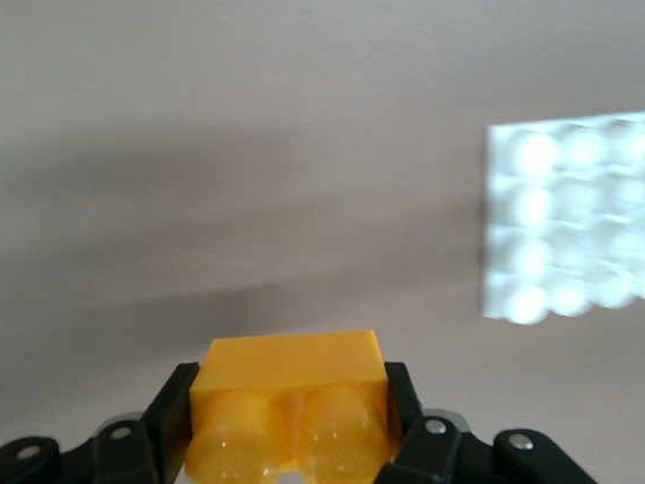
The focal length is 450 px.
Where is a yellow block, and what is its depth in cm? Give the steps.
Position in the image: (296, 402)
Opposite edges: (191, 406), (386, 406)
Apparent span = 386 - 191 = 195 px
Actual span ≈ 6.0 cm
Depth = focal length × actual span / apparent span = 450 × 6.0 / 195 = 13.8 cm
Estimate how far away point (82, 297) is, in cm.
25.0
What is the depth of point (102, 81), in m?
0.221
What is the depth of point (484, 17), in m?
0.246
